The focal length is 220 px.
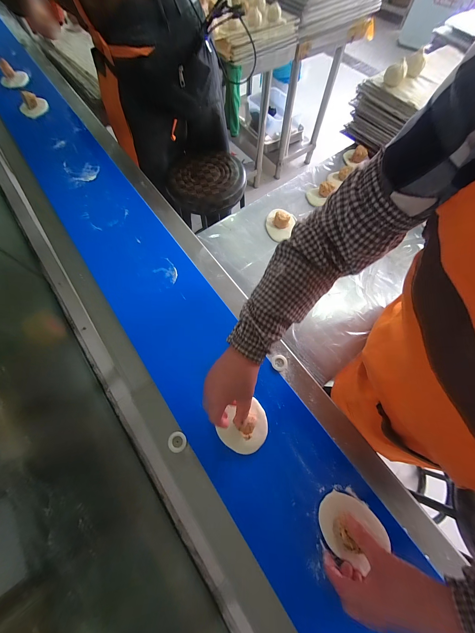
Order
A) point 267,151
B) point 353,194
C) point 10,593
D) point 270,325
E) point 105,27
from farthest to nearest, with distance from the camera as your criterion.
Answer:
point 267,151
point 10,593
point 105,27
point 270,325
point 353,194

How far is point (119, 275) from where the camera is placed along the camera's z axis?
508mm

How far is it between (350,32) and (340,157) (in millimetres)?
1155

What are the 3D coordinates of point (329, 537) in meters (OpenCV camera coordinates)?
(0.134, 0.321, 0.326)

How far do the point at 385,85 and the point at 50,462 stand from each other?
1.53m

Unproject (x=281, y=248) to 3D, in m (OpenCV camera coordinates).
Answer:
(0.061, -0.095, 0.316)

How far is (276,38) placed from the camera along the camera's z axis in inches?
39.10

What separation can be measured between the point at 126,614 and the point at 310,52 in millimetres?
2666

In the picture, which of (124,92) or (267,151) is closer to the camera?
(124,92)

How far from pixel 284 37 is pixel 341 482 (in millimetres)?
1666

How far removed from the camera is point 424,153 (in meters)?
0.18

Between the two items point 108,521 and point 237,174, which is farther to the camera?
point 237,174

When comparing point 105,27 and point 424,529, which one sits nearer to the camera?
point 424,529

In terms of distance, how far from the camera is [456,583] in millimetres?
237

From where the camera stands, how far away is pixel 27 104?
28.53 inches

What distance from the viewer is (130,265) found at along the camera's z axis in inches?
20.36

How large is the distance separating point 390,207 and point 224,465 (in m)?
0.41

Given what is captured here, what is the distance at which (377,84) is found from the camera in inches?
26.72

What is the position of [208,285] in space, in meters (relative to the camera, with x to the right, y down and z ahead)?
(-0.066, -0.070, 0.504)

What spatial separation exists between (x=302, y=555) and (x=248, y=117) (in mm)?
2352

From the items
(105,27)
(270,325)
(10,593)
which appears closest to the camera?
(270,325)

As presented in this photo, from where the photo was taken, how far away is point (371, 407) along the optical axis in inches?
18.19

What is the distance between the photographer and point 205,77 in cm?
68.3
